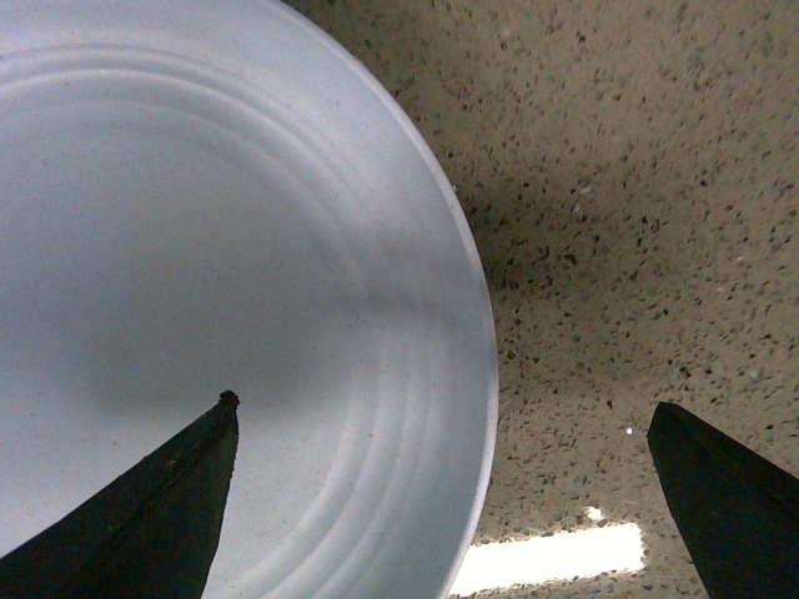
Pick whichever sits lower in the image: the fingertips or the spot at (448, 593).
In the image, the spot at (448, 593) appears lower than the fingertips.
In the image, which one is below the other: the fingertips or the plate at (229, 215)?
In the image, the fingertips are below the plate at (229, 215).
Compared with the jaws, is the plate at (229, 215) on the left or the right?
Easy: left.
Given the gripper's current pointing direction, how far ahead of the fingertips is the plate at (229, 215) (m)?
Estimated 0.057 m.
